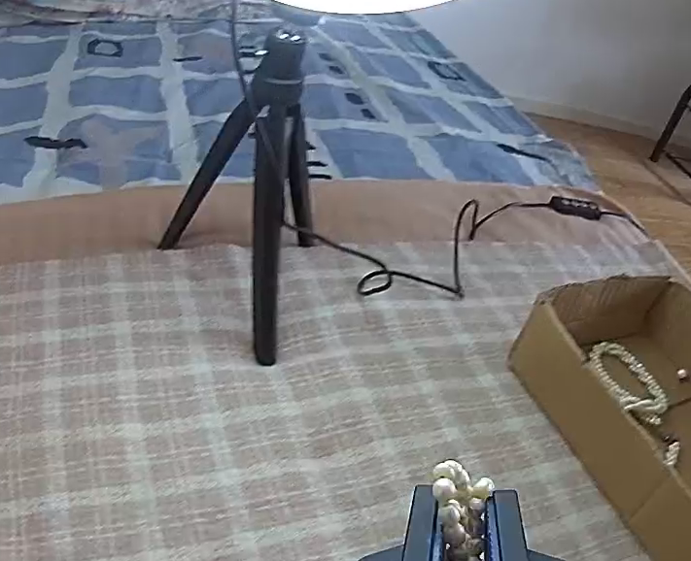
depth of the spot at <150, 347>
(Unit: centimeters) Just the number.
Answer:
36.9
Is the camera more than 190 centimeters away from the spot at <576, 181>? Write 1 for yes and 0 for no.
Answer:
0
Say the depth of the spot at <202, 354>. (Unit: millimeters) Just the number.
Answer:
374
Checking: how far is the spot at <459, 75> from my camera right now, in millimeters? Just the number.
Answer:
1037
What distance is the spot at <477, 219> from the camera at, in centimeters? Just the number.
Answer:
57.8
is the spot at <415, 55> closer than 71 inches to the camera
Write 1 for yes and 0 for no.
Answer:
1
